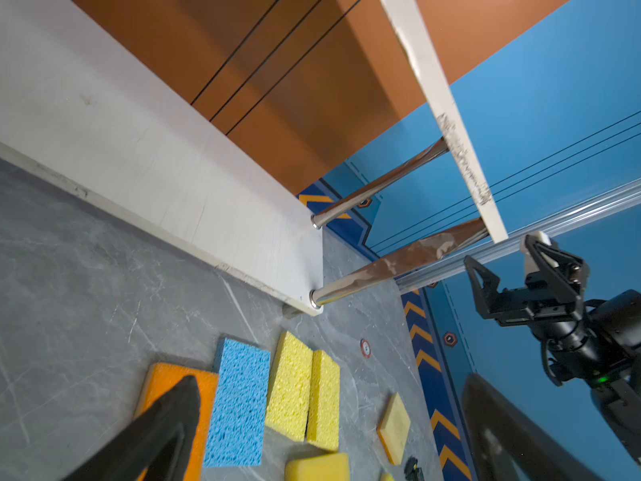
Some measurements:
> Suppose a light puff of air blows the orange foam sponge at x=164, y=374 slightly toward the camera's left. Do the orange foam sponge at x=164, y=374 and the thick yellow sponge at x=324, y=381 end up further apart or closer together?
further apart
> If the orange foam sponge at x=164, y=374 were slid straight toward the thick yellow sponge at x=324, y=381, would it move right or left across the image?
right
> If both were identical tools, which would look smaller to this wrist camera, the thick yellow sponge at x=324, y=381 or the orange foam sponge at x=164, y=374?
the thick yellow sponge
